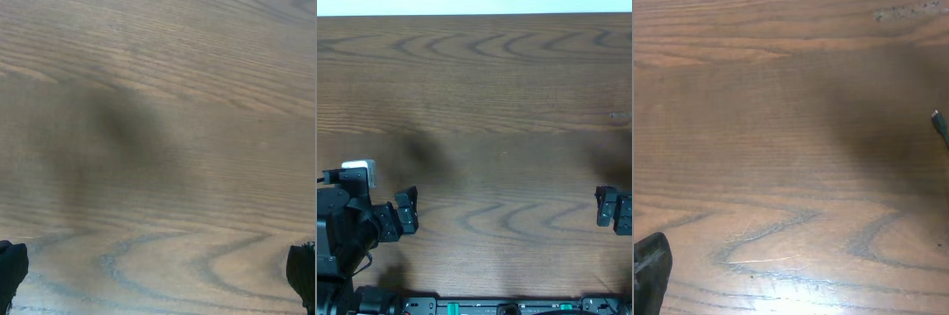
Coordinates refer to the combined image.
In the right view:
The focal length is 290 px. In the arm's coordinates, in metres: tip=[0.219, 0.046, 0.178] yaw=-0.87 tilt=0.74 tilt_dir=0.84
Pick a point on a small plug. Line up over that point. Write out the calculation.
Small plug: at (935, 116)
Spot straight below the gripper: (830, 249)
Gap right in the image ≈ 0.110 m
Gap up in the image ≈ 0.129 m
Image right, in the arm's axes = (cos(yaw), sin(yaw)) = (cos(-0.87), sin(-0.87)) = (0.645, -0.764)
Image up, in the arm's axes = (-sin(yaw), cos(yaw)) = (0.764, 0.645)
Move = gap right · image right + gap up · image up = 0.110 · (0.645, -0.764) + 0.129 · (0.764, 0.645) = (0.170, -0.001) m
Target = tip + move = (0.219, 0.046) + (0.170, -0.001) = (0.389, 0.045) m
Distance to move = √(0.170² + (-0.001)²) = 0.170 m
Already lined up (within 0.02 m)? 0.170 ≥ 0.02, so no
